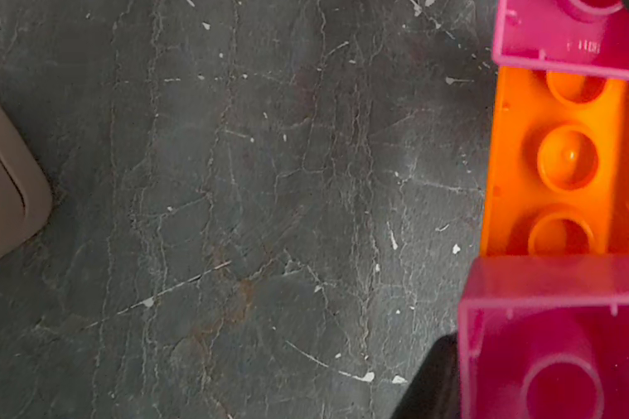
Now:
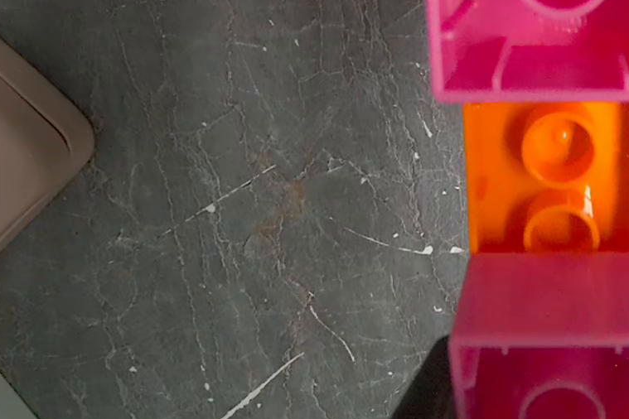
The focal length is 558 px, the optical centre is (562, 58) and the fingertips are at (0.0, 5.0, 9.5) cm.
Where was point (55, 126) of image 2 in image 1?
[19, 188]
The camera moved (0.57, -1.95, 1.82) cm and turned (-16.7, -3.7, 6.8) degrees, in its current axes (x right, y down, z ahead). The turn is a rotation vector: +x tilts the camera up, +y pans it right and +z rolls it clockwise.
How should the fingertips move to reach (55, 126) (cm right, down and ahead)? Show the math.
Match in image 1: (19, 188)
Lens distortion: small
With the camera's turn undone = (19, 188) rotated by (16.7, 3.7, -6.8) degrees = (111, 76)
Parallax in x = 111 − 55 = 56 px
Pixels from centre = 111 − 562 = -451 px
Depth = (focal length × move right − pixels from centre × move ahead) ÷ parallax = (558 × 0.57 − (-451) × 1.82) ÷ 56 = (318.06 − (-820.82)) ÷ 56 = 1138.88 ÷ 56 = 20.3 cm
Right of the camera ≈ -18.5 cm
Down from the camera ≈ 2.3 cm
From the fingertips = (right, down, depth) − fingertips = (-18.5, 2.3, 20.3) − (0.0, 5.0, 9.5) = (-18.5, -2.7, 10.8) cm
Between the fingers? no
